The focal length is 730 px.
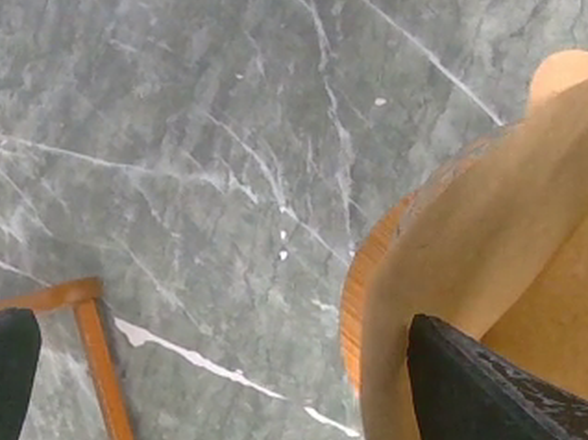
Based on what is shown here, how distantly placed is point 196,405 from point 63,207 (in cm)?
13.1

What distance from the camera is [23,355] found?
14.7 cm

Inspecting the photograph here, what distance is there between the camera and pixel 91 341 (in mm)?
362

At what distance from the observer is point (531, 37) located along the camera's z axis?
1.216 feet

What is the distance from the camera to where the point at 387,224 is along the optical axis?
0.231 meters

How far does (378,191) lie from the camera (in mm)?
376

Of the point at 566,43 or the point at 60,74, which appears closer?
the point at 566,43

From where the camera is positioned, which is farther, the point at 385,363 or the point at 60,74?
the point at 60,74

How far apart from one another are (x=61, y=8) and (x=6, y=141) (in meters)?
0.081

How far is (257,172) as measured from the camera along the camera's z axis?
0.384 meters

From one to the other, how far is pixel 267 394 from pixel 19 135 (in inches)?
7.83

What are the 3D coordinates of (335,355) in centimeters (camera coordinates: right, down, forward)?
(2.1, 7.0, 37.6)

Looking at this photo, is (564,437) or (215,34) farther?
(215,34)

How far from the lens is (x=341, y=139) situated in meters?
0.380

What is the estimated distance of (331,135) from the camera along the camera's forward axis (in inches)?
14.97

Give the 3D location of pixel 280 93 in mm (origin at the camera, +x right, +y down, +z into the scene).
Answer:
(-8, -66, 384)

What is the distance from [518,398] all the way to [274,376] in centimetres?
28.3
